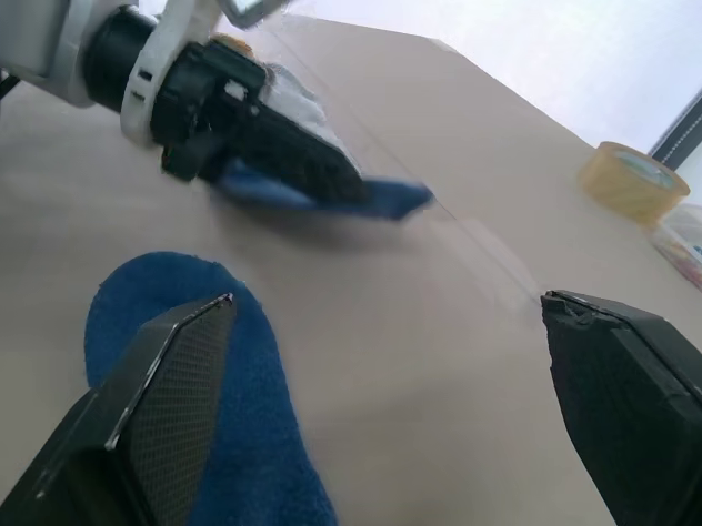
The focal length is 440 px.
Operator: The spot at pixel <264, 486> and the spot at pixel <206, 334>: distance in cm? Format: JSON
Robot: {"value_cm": 10.2}
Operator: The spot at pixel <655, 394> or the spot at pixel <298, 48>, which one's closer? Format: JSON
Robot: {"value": "spot at pixel <655, 394>"}
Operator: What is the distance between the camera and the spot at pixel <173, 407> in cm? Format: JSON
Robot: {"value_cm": 6.9}
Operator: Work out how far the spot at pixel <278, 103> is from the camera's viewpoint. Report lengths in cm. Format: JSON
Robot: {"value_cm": 22.3}
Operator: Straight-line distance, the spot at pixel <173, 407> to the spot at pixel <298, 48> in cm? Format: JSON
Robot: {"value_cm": 59.4}
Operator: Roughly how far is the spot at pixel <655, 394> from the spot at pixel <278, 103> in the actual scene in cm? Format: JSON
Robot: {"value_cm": 20.6}
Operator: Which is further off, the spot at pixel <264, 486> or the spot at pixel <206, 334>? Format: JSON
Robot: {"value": "spot at pixel <264, 486>"}
